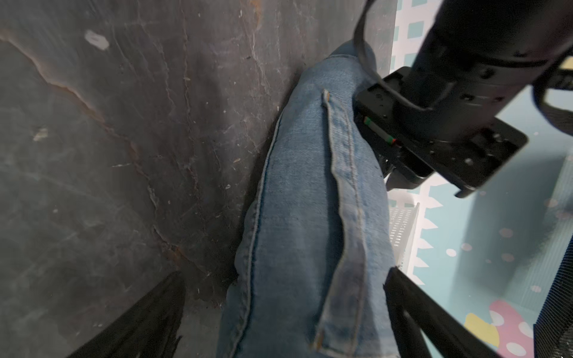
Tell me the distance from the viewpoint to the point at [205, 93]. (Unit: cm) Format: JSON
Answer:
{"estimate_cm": 13.0}
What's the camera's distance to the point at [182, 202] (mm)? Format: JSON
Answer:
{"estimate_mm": 126}
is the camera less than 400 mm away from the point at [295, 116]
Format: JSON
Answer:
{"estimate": true}
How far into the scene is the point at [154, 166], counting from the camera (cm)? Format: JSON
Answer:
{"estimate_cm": 11.2}
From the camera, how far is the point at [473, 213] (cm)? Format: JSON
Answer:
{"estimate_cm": 50.5}
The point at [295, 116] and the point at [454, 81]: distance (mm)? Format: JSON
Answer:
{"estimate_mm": 98}
